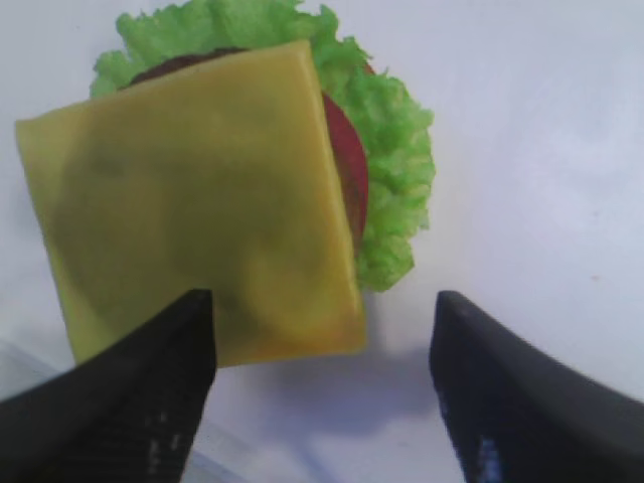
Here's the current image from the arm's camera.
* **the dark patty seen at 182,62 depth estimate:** 0.138 m.
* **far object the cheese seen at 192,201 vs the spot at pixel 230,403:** The spot at pixel 230,403.
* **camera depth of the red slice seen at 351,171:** 0.136 m.
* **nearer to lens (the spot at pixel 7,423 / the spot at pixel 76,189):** The spot at pixel 7,423.
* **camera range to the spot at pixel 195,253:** 0.138 m.
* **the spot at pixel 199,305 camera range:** 0.108 m.
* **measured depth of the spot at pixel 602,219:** 0.160 m.
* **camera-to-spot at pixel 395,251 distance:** 0.153 m.
